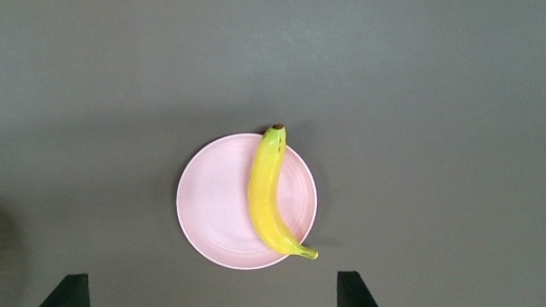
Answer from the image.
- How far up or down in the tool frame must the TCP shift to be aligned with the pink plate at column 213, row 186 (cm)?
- Move the gripper 7.5 cm down.
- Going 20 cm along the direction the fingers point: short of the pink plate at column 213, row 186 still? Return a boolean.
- true
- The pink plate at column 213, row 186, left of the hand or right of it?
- The answer is left.
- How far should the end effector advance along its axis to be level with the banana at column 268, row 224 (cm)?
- 41.3 cm.
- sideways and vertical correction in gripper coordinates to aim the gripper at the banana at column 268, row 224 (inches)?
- Move the gripper 2.1 in right and 4.9 in down.
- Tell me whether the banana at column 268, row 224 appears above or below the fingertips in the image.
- In the image, the banana at column 268, row 224 is above the fingertips.
